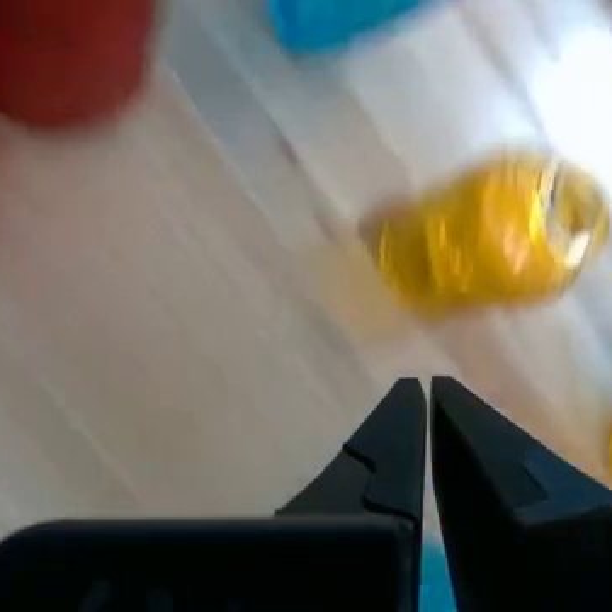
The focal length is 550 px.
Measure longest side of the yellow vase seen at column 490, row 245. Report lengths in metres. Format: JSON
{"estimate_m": 0.098}
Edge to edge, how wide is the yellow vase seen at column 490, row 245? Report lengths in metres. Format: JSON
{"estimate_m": 0.053}
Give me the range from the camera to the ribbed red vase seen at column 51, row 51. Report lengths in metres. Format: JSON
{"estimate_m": 0.127}
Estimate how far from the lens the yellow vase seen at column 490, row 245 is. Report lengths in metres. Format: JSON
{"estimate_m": 0.198}
